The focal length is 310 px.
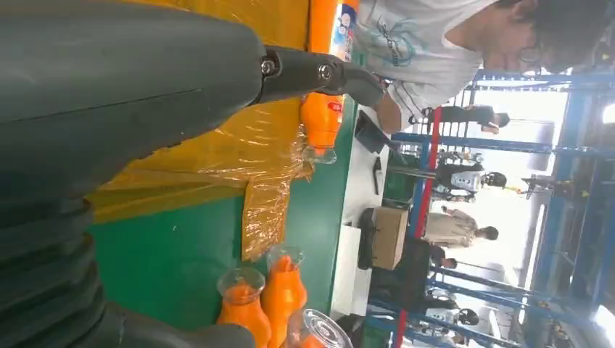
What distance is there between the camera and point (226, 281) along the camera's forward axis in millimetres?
386

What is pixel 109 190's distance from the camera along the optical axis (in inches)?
10.10

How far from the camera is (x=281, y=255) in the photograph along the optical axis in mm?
501

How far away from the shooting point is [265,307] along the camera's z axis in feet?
1.500

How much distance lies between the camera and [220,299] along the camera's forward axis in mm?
405
